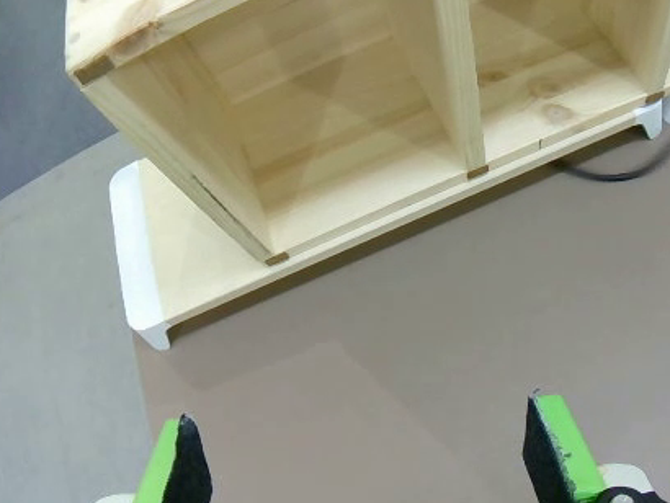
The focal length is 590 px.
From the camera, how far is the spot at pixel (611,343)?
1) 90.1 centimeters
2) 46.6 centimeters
2

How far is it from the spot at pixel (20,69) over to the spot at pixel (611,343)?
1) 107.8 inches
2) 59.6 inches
1

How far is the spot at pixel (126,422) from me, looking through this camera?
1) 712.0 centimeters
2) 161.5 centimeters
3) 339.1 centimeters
2

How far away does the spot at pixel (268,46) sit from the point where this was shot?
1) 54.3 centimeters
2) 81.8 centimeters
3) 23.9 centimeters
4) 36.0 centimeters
1

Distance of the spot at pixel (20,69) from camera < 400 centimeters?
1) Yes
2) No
1

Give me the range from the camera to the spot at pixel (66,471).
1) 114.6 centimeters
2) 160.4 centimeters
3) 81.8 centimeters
2

